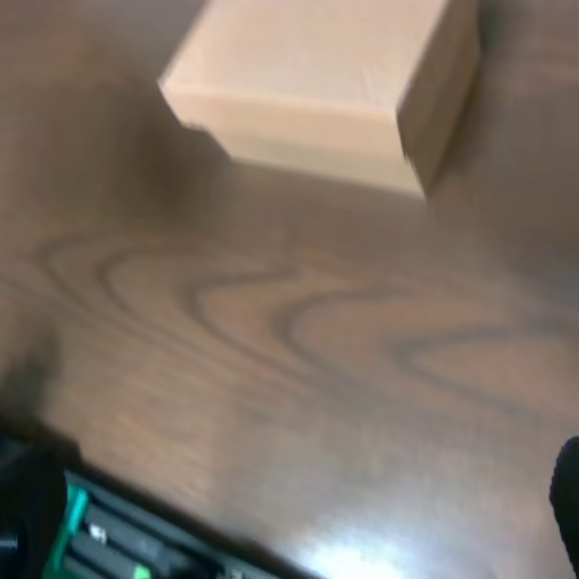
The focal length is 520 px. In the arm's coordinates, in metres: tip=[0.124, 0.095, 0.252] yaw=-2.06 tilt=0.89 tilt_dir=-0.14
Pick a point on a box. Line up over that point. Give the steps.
Box: pixel (324, 82)
Spot straight below the gripper: (469, 494)
Gap right in the image ≈ -0.052 m
Gap up in the image ≈ 0.248 m
Image right, in the arm's axes = (cos(yaw), sin(yaw)) = (cos(-2.06), sin(-2.06)) = (-0.470, -0.883)
Image up, in the arm's axes = (-sin(yaw), cos(yaw)) = (0.883, -0.470)
Move = gap right × image right + gap up × image up = -0.052 × (-0.470, -0.883) + 0.248 × (0.883, -0.470) = (0.243, -0.071) m
Target = tip + move = (0.124, 0.095) + (0.243, -0.071) = (0.367, 0.024) m
Distance to move = √(0.243² + (-0.071)²) = 0.253 m
Already lined up (within 0.02 m)? 0.253 ≥ 0.02, so no
